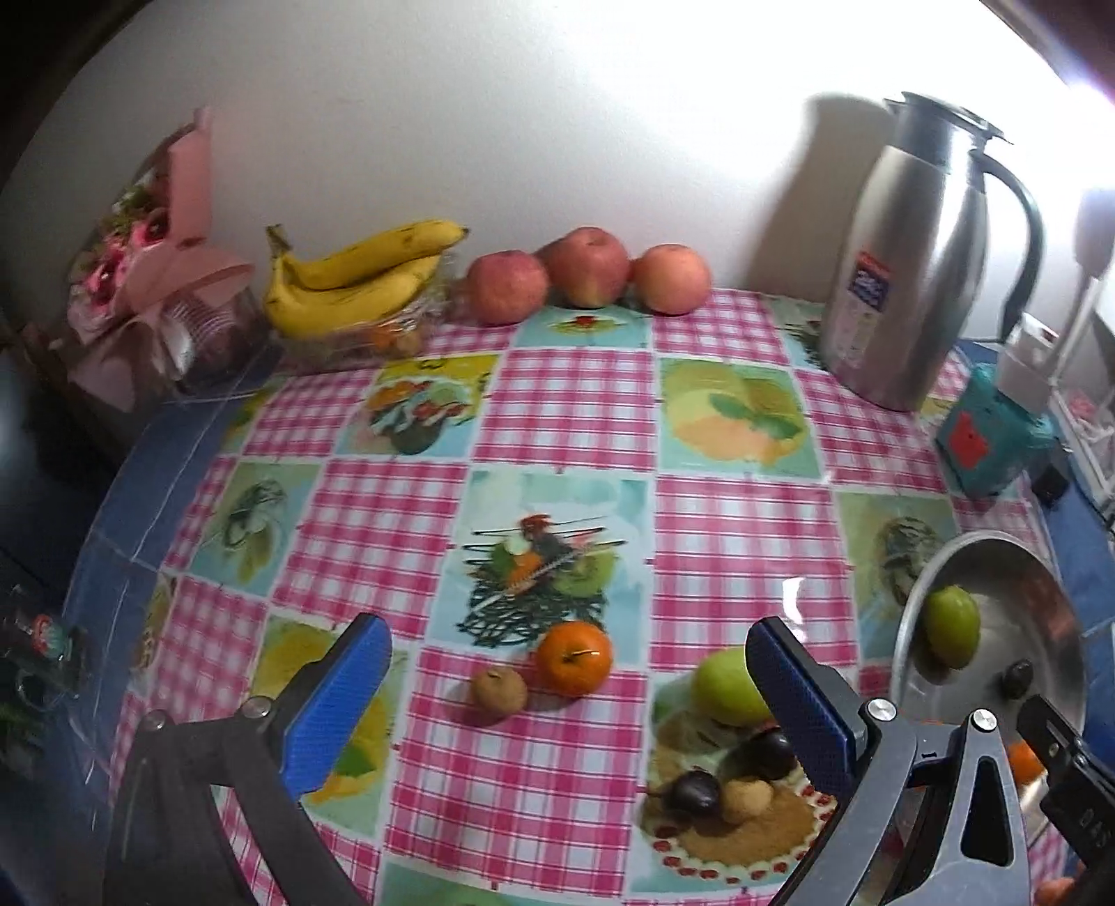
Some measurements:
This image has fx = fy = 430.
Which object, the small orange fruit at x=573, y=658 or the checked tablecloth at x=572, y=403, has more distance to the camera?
The checked tablecloth, by depth.
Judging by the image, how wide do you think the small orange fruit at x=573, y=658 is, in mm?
My estimate is 35 millimetres.
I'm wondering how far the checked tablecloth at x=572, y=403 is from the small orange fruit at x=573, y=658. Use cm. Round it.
Looks like 19 centimetres.
